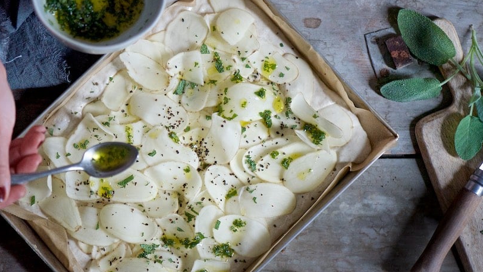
- In this image, is the thin potato slice seen at column 125, row 187 narrower than 0.01 m? Yes or no?
- No
- From this vantage point, how far off is the spoon handle seen at column 42, row 174? A rough figure will do.
- 0.66 m
- What's the z-distance of the thin potato slice seen at column 125, row 187 from the camera? A rough figure will do.
- 0.77 m
